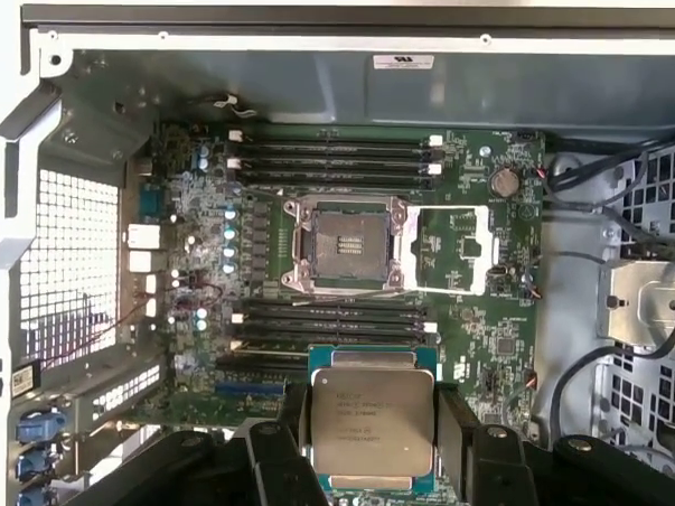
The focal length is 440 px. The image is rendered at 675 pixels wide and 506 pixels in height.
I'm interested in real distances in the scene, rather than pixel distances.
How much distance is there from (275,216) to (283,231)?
0.042ft

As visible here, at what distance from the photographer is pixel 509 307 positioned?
334 millimetres

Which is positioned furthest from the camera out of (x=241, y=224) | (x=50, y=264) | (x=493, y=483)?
(x=241, y=224)

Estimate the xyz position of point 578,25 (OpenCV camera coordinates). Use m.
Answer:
(0.099, -0.094, 0.182)

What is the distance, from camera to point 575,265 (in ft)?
1.129

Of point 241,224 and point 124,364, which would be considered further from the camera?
point 241,224

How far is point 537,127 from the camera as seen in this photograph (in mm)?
325

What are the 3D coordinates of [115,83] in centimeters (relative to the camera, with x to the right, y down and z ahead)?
(-12.5, -9.5, 24.9)

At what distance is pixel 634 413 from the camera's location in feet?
1.010

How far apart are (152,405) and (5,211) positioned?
6.27 inches

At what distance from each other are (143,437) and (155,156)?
0.688ft

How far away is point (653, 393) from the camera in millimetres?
289

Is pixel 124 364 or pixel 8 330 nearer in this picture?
pixel 8 330

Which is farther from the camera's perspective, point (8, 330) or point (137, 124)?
point (137, 124)

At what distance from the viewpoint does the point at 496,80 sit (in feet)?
0.801

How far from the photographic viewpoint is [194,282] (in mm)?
338

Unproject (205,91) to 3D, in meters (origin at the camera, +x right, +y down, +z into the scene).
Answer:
(-0.083, -0.102, 0.280)

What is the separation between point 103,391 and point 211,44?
20.9 centimetres

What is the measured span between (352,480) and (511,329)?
22.2cm

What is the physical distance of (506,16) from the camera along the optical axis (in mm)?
183

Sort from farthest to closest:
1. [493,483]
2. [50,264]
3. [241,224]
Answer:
[241,224], [50,264], [493,483]

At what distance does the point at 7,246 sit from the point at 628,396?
39.9 centimetres

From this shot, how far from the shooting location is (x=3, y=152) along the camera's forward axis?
21.2 centimetres
